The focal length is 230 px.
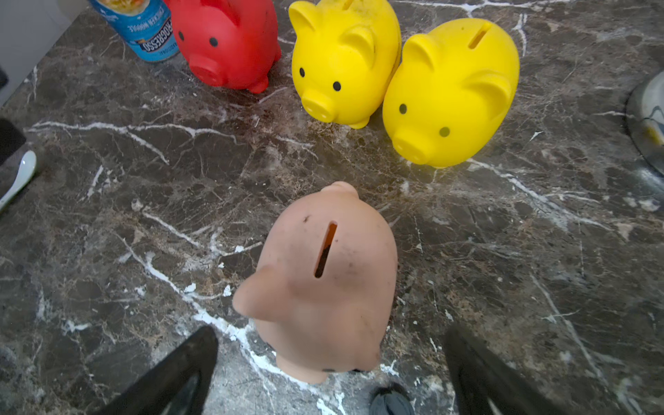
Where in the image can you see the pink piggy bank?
[323, 280]

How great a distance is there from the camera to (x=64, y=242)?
0.263 meters

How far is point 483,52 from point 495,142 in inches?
4.64

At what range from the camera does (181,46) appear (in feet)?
0.795

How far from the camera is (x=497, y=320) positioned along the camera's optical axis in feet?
0.661

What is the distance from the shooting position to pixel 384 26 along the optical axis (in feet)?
0.642

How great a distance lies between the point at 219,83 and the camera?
25.6cm

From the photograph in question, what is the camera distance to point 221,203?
0.260m

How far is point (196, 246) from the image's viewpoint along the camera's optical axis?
24.7cm

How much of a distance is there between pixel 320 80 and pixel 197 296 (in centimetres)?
22.6

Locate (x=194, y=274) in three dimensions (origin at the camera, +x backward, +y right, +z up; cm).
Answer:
(-23.8, -13.9, -6.5)

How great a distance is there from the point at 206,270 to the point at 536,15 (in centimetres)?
49.8

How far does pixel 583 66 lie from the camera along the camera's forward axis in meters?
0.272

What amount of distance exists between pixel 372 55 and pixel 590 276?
260 mm

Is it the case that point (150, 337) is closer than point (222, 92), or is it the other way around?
point (150, 337)

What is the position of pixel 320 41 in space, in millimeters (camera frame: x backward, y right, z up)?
(-191, -8, 127)

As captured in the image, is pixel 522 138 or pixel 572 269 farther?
pixel 522 138

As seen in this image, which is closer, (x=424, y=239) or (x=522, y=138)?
(x=424, y=239)
